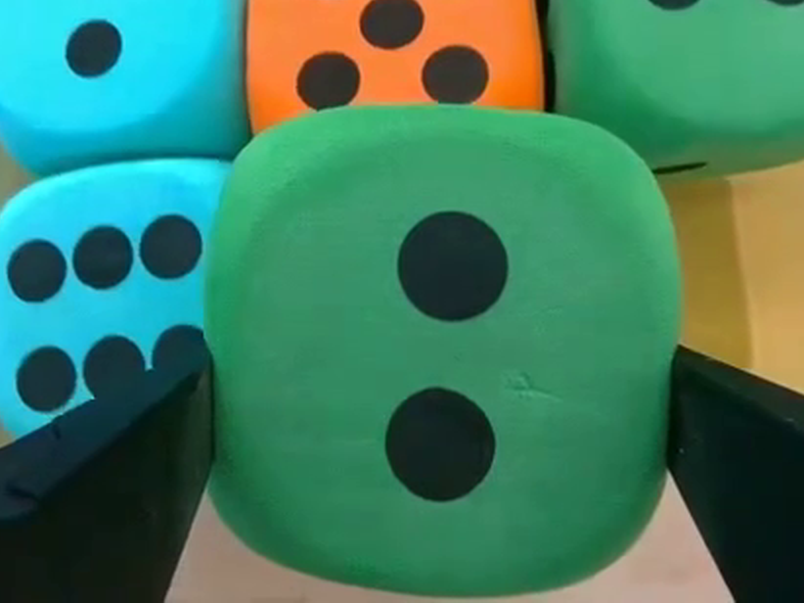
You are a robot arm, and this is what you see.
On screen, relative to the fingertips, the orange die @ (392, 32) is higher.
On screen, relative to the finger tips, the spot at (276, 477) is lower.
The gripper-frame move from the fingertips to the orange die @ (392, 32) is 0.8cm left, 5.4cm up and 7.3cm forward.
